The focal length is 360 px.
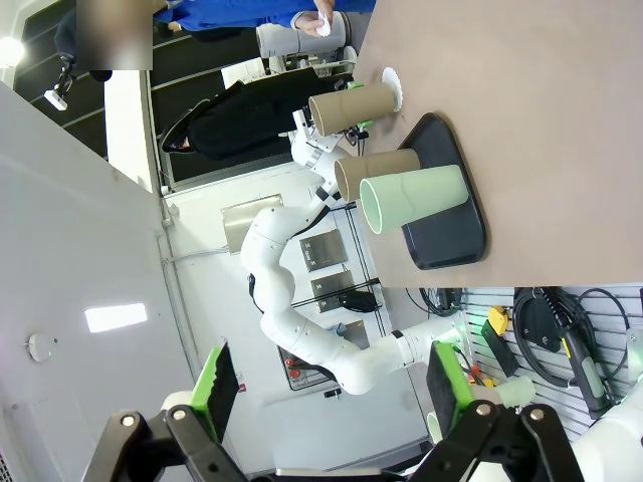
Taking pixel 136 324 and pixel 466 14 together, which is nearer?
pixel 466 14

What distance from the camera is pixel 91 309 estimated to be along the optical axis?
216.1 cm

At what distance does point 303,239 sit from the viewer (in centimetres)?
430.8

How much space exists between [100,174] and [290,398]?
3125mm

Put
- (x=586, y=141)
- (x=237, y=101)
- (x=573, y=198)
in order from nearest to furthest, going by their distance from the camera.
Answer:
(x=586, y=141)
(x=573, y=198)
(x=237, y=101)

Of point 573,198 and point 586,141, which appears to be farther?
point 573,198

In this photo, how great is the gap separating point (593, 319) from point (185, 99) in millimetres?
4837

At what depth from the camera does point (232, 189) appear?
4.450m

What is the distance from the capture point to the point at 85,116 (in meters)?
3.715

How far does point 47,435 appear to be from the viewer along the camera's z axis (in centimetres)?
129.3

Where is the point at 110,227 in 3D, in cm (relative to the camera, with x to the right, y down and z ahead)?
(-178.7, -19.0, 272.8)

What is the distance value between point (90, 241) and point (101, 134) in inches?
84.08

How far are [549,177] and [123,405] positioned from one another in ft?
8.988

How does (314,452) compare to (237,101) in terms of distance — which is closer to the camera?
(237,101)

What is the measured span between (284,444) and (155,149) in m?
3.920

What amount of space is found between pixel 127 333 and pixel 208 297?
1604 mm

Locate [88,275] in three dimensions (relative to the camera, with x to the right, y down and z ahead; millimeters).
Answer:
(-1646, 180, 2221)

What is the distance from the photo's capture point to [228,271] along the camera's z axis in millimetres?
4249

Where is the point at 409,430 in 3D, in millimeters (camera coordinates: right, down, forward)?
(1072, 2227, 4079)

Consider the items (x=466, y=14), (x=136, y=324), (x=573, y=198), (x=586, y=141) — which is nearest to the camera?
(x=586, y=141)

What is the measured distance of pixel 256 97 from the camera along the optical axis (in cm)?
233.8

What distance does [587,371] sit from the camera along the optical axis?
0.466 meters

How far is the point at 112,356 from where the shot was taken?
2.241 m
